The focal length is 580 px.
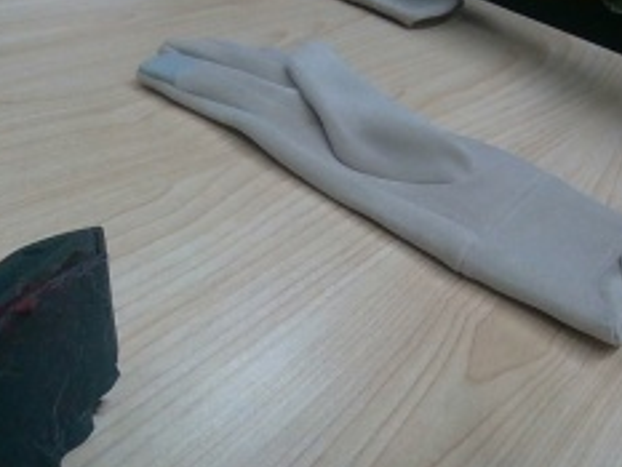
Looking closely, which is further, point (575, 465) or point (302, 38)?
point (302, 38)

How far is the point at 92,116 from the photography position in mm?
258

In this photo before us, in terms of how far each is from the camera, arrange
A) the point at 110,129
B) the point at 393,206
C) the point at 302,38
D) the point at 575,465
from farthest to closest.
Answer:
the point at 302,38 → the point at 110,129 → the point at 393,206 → the point at 575,465

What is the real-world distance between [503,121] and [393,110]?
0.088 m

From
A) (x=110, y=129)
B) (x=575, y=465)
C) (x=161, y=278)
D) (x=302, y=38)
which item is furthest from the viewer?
(x=302, y=38)

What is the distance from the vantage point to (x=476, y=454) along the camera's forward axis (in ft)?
0.502

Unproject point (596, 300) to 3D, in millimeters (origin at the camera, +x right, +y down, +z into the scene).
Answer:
(100, 23, 199)

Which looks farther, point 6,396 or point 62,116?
point 62,116

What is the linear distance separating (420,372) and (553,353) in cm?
4.8

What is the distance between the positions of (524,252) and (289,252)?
0.290 feet

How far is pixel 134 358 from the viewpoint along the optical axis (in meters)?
0.163

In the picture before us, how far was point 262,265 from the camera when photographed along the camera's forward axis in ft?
0.655

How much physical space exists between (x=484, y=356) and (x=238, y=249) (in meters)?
0.090

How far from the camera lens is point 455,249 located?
0.696ft

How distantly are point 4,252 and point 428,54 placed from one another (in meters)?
0.285

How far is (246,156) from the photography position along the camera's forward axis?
0.827ft

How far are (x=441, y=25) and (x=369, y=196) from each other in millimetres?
250

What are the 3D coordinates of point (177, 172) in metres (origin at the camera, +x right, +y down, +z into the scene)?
(-0.053, -0.025, 0.235)

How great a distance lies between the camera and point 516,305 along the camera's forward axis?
0.660 ft

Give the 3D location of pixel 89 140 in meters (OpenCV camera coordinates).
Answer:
(-0.092, -0.039, 0.244)

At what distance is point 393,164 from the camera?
249 mm

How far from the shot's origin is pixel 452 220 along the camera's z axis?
22.7 cm

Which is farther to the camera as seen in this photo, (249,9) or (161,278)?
(249,9)
